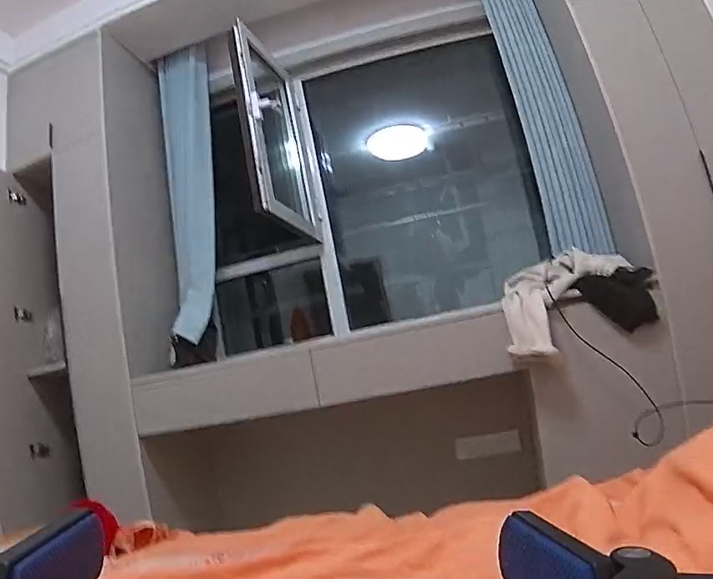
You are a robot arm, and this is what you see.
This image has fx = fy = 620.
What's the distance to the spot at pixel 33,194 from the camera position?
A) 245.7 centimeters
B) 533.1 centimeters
A
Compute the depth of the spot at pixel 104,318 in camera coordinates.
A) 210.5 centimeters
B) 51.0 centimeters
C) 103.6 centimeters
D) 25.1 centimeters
A
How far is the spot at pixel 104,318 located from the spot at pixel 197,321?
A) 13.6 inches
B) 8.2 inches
A
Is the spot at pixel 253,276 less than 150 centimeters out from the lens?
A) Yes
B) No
B
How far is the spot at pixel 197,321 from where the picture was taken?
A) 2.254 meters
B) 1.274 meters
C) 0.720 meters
A
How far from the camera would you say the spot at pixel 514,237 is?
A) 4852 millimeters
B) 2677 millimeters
B
